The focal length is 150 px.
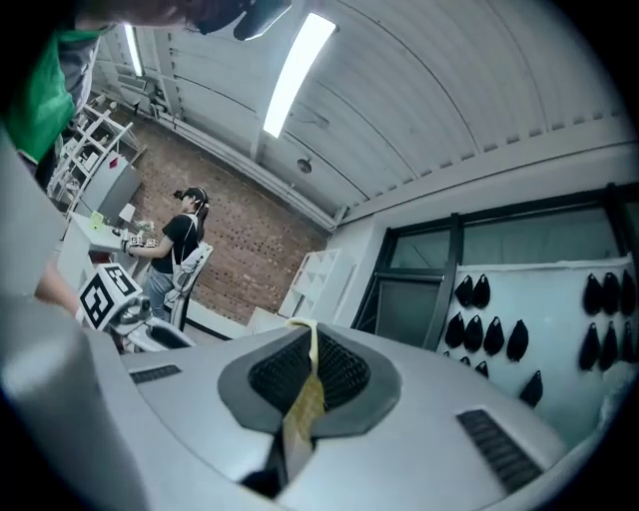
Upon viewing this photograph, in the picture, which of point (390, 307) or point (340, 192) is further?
point (340, 192)

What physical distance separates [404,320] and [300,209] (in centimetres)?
233.4

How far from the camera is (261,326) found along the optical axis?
1485 millimetres

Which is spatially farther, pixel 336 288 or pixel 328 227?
pixel 328 227

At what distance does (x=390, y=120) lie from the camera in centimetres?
106.1

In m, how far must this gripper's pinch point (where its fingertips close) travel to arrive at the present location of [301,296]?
2.542

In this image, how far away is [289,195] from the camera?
236.6 centimetres

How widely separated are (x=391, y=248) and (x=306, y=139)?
6.235 feet

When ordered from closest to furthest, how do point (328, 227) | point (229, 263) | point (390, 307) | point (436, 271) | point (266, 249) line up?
point (436, 271), point (390, 307), point (229, 263), point (266, 249), point (328, 227)

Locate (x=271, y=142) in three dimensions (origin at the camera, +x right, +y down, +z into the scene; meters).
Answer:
(-0.659, -1.626, 1.922)

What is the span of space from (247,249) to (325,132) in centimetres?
202.3

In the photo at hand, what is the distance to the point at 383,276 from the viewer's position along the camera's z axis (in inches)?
68.87

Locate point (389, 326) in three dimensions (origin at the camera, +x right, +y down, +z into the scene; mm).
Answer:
(871, 887, 1554)

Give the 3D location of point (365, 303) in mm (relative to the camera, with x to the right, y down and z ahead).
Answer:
(623, 651, 1752)

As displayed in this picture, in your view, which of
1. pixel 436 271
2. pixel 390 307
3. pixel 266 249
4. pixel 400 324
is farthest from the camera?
pixel 266 249

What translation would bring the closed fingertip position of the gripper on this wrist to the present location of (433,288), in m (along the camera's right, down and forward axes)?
(1.187, 0.324, 1.150)

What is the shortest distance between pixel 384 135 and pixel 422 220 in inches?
42.48

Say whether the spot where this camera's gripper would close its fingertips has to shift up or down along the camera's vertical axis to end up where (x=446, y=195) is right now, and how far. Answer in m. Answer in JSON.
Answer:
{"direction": "up", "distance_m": 0.608}

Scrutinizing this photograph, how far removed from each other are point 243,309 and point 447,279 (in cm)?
271.8

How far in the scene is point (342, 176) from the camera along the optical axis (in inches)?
79.45

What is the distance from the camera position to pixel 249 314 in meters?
2.279

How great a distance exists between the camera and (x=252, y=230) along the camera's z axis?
94.34 inches

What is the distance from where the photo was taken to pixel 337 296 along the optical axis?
1680 mm

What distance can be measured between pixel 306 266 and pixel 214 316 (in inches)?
66.57

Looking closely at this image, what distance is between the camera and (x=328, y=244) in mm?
2943

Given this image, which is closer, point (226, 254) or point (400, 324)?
point (400, 324)

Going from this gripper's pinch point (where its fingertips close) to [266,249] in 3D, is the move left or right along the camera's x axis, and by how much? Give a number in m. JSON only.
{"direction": "left", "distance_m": 0.826}
